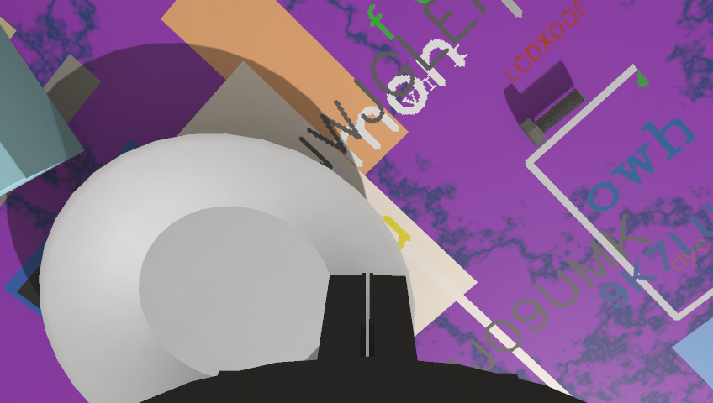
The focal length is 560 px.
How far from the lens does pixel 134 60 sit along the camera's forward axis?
0.200 meters

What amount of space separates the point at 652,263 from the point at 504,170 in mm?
72

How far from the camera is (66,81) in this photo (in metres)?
0.203

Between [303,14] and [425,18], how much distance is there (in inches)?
1.67

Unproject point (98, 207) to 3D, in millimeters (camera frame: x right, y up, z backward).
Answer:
(-93, -2, -201)

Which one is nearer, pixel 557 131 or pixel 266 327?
pixel 557 131

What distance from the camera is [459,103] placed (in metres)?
0.203

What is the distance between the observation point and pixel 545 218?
21.6cm

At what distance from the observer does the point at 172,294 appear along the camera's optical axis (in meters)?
0.225

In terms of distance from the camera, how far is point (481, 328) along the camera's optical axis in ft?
0.761

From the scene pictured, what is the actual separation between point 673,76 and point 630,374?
0.125 metres

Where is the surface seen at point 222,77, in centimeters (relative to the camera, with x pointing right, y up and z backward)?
(-4.8, 4.5, -20.2)

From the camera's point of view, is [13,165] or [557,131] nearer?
[13,165]

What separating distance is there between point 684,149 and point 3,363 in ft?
0.953

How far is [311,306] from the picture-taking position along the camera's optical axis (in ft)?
0.740

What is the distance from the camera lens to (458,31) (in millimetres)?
195

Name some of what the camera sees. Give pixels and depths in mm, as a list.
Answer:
- plate (202,264): 221 mm
- bolt (551,117): 197 mm

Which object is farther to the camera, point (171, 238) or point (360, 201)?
point (171, 238)
